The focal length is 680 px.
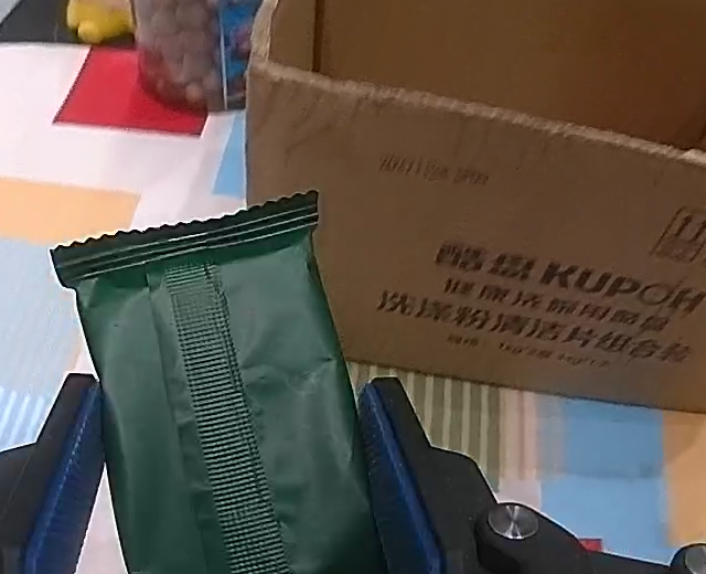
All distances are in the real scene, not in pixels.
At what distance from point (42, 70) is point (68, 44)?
34 mm

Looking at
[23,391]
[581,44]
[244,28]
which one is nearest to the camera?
[23,391]

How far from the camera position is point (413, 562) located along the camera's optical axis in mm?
87

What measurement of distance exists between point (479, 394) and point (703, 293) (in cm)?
11.3

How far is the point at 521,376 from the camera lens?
29.1cm

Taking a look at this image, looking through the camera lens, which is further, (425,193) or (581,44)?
(581,44)

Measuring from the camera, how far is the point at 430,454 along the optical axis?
0.334ft

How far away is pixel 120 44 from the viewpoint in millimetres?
432

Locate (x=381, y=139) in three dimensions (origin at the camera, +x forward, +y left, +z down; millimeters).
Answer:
(193, -9, -42)

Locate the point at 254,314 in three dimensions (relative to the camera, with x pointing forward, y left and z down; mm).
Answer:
(124, 18, 5)

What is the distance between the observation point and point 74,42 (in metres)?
0.434

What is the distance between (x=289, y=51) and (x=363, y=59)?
9.8 centimetres

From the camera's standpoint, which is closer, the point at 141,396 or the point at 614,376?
the point at 141,396

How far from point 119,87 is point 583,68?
0.928 feet

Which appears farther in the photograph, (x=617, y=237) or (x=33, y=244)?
(x=33, y=244)

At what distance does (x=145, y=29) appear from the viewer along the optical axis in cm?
36.1

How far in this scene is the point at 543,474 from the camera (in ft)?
0.923

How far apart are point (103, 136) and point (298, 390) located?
12.24 inches

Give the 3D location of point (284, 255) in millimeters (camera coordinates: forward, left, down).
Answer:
(130, 13, -6)

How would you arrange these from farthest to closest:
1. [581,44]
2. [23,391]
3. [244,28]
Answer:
[244,28]
[581,44]
[23,391]

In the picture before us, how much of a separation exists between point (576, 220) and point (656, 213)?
2.7cm

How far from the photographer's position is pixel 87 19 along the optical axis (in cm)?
42.4

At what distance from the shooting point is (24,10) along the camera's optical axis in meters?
0.456
